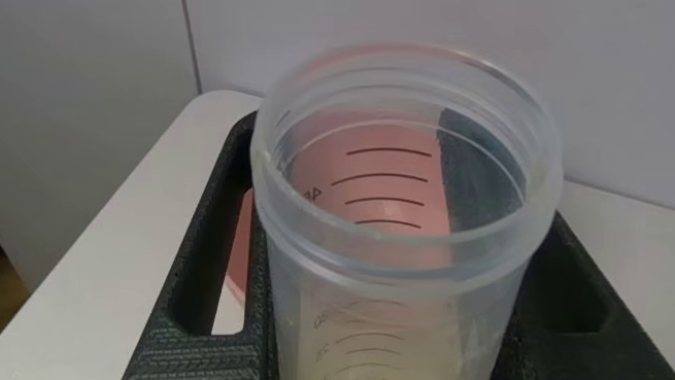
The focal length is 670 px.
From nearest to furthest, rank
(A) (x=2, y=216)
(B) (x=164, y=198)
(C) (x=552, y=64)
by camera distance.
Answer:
1. (C) (x=552, y=64)
2. (B) (x=164, y=198)
3. (A) (x=2, y=216)

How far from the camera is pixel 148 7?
0.491 m

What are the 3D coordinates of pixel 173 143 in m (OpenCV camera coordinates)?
(-0.123, -0.035, 0.491)

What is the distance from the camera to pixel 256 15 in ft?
1.507

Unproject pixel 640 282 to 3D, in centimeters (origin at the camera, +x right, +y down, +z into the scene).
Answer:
(18.4, 5.6, 41.5)

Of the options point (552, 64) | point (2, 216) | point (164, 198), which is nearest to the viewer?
point (552, 64)

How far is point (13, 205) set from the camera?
2.792ft

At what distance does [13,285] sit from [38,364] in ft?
3.393

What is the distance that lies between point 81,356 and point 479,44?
0.301m

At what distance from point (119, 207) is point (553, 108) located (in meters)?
0.295

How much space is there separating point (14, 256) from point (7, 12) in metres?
0.543

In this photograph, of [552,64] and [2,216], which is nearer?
[552,64]

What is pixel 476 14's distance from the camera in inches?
15.60

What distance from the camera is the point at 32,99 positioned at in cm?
64.7

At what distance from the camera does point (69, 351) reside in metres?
0.382

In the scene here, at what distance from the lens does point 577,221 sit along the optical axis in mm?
445

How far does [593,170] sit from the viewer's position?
45.3cm

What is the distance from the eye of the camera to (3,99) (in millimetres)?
670

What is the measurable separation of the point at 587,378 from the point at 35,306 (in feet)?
1.287

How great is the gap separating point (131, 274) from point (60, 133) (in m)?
0.324

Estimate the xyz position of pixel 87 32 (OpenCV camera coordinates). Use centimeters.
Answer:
(-21.0, -13.2, 54.1)
